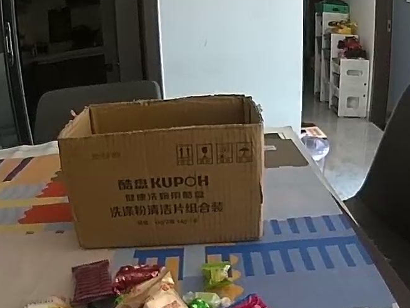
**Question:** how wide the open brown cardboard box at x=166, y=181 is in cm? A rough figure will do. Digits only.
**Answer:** 23

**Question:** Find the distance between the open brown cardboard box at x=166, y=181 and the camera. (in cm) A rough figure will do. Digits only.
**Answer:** 43

